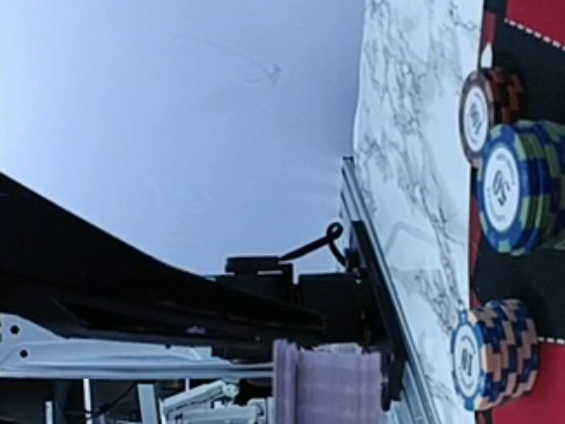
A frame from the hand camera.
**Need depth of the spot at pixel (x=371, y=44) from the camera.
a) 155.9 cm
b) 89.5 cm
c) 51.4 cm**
c

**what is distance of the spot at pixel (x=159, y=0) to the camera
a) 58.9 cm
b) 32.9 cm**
a

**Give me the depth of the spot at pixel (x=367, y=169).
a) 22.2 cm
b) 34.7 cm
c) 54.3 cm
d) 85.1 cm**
c

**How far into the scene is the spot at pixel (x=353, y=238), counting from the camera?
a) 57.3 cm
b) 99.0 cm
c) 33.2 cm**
a

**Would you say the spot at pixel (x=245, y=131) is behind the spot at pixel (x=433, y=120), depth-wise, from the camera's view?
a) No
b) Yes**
b

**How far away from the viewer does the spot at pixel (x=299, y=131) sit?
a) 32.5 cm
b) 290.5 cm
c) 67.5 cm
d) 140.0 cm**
c

